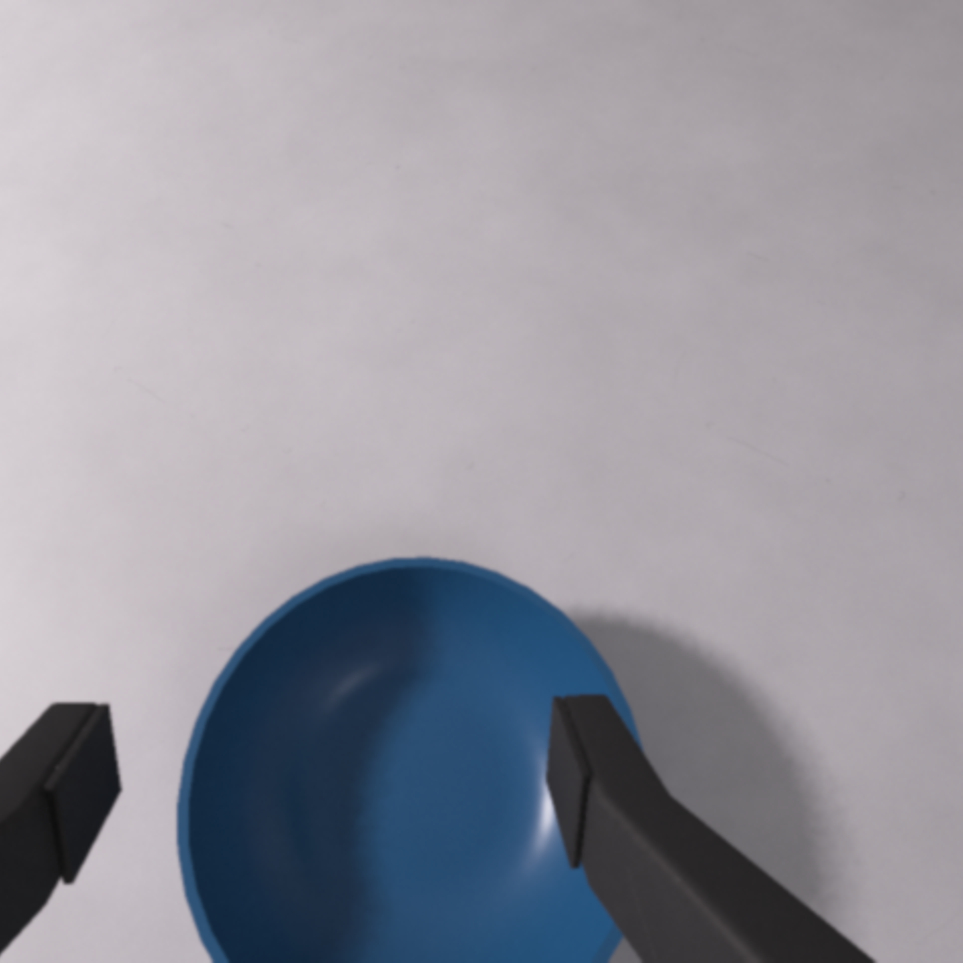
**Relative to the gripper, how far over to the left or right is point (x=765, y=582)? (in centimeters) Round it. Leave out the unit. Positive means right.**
13

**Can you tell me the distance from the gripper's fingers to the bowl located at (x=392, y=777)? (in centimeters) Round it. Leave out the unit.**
11

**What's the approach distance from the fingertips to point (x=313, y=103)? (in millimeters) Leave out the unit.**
322

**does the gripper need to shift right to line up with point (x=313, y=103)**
nope

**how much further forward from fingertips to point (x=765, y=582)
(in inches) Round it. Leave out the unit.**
4

